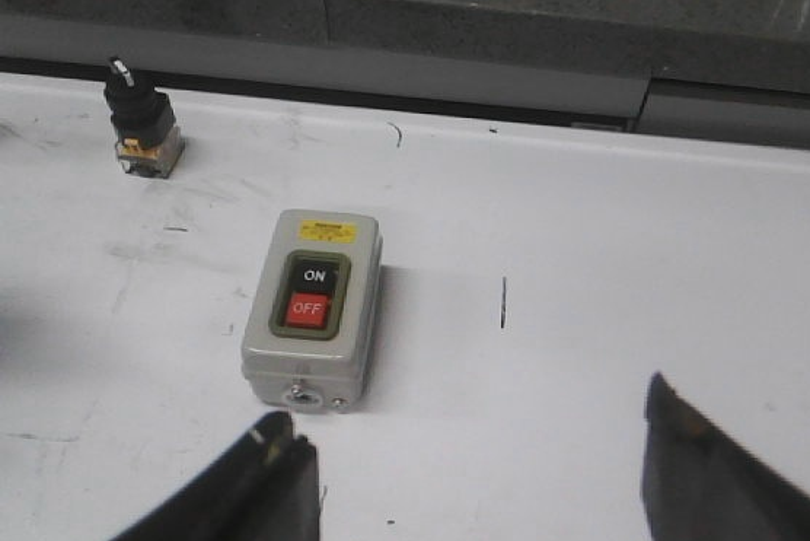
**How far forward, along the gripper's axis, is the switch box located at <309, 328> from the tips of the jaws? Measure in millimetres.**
Roughly 213 mm.

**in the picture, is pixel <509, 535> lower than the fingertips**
Yes.

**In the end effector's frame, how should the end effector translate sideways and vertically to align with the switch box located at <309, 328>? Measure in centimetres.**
Move 7.8 cm to the left and 8.0 cm down.

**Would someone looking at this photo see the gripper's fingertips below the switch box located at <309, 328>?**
Yes.

